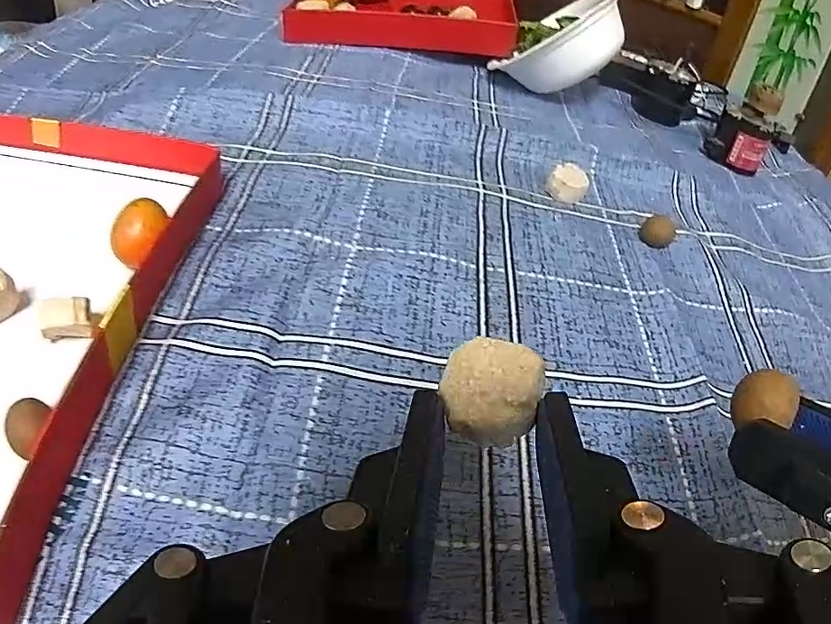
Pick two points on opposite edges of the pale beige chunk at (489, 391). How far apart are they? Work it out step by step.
Physical size ≈ 2.4 cm
Opposite edges: (467, 438), (513, 341)
Apparent size = √((513 - 467)² + (438 - 341)²) = 107 px
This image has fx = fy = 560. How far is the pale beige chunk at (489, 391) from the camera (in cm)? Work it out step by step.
Depth = focal length × physical size / apparent size = 560 × 2.4 / 107 = 12.6 cm
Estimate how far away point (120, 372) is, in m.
0.190
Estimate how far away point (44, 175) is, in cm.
25.7
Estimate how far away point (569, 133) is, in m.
0.449
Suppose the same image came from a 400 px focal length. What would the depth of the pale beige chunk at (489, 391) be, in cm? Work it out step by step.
Depth = focal length × physical size / apparent size = 400 × 2.4 / 107 = 9.0 cm
